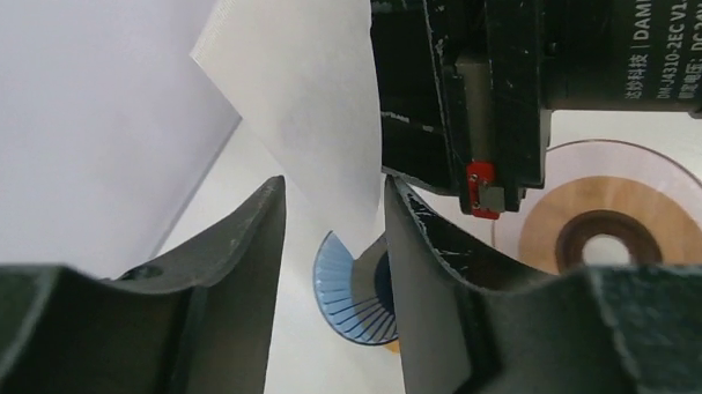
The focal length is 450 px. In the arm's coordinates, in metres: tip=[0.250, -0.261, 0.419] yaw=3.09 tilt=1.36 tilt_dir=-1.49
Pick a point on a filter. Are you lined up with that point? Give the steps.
Filter: pixel (353, 289)
Where the gripper would land if lowered vertically: (365, 200)
Error right in the picture ≈ -0.119 m
Error up in the picture ≈ -0.007 m
Picture right, in the arm's axes = (cos(yaw), sin(yaw)) = (cos(3.09), sin(3.09)) = (-0.999, 0.052)
Picture up, in the arm's axes = (-sin(yaw), cos(yaw)) = (-0.052, -0.999)
Move = error right × picture right + error up × picture up = -0.119 × (-0.999, 0.052) + (-0.007) × (-0.052, -0.999) = (0.119, 0.001) m
New position = tip + move = (0.250, -0.261) + (0.119, 0.001) = (0.369, -0.260) m
Distance to move = √(0.119² + 0.001²) = 0.119 m
Lined up (within 0.02 m)? 0.119 ≥ 0.02, so no
